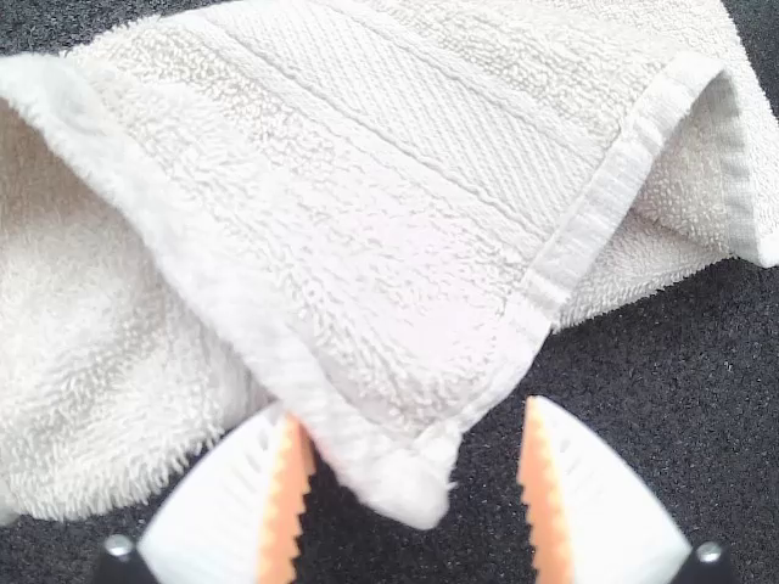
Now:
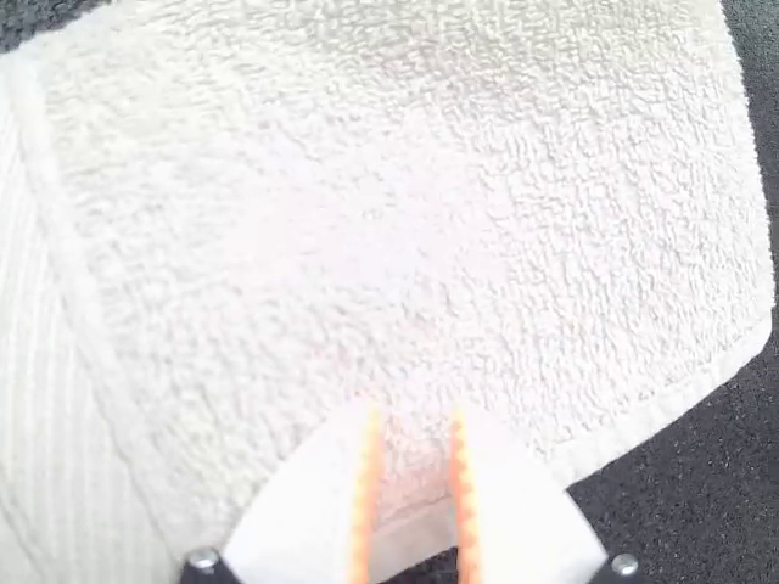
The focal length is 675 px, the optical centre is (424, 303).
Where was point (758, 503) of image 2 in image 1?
out of view
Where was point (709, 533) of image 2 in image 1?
[750, 464]
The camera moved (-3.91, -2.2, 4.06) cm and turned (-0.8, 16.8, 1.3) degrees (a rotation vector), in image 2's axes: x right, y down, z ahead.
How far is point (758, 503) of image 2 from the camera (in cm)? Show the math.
Same point in image 1: out of view, so can't triangulate
Estimated depth ≈ 19.8 cm
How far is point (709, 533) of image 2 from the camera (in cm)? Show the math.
Same point in image 1: (750, 464)
Lens distortion: too large to triangulate
Estimated depth ≈ 18.2 cm
